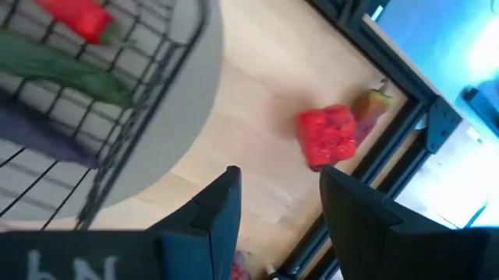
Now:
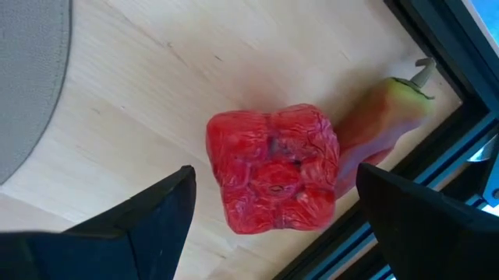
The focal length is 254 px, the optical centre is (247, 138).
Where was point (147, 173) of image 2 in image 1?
[248, 153]
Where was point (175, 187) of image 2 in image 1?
on the gripper
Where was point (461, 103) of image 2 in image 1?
[407, 99]
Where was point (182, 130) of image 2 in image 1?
[267, 127]
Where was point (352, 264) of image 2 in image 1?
hidden
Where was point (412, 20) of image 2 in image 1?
[375, 61]
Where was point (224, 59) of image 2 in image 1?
[288, 88]
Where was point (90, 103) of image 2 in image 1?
[223, 117]
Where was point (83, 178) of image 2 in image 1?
[214, 160]
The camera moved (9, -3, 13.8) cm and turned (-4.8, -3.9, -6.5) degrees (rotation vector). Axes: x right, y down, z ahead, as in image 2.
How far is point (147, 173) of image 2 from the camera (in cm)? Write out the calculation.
Match in image 1: (248, 153)
Lens distortion: small
Corrected for the turn = (248, 153) rotated by (4.8, 3.9, 6.5) degrees = (265, 133)
Shift in x = 265 − 147 = 118 px
Pixels from centre = 265 − 247 = 18 px
Depth = (focal length × move right − pixels from centre × move ahead) ÷ shift = (254 × 9 − 18 × 13.8) ÷ 118 = (2286 − 248.4) ÷ 118 = 2037.6 ÷ 118 = 17.3 cm
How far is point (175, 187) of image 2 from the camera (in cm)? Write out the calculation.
Match in image 1: it moves with the camera, so can't triangulate
Depth ≈ 8.7 cm
